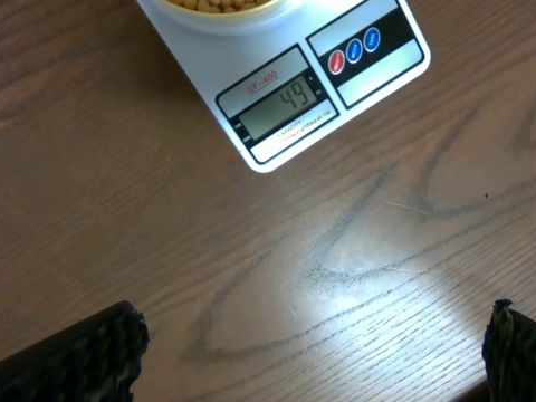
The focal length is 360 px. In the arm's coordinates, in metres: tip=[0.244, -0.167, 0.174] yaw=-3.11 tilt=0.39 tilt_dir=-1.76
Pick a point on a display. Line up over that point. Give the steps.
Display: at (289, 101)
Where the gripper would land: (296, 228)
Error right in the image ~ -0.005 m
Error up in the image ~ 0.091 m
Image right, in the arm's axes = (cos(yaw), sin(yaw)) = (cos(-3.11), sin(-3.11)) = (-1.000, -0.032)
Image up, in the arm's axes = (-sin(yaw), cos(yaw)) = (0.032, -1.000)
Move = error right * image right + error up * image up = -0.005 * (-1.000, -0.032) + 0.091 * (0.032, -1.000) = (0.008, -0.091) m
Target = tip + move = (0.244, -0.167) + (0.008, -0.091) = (0.252, -0.258) m
Distance to move = sqrt(0.008**2 + (-0.091)**2) = 0.091 m
Already lined up (within 0.02 m)? 0.091 >= 0.02, so no
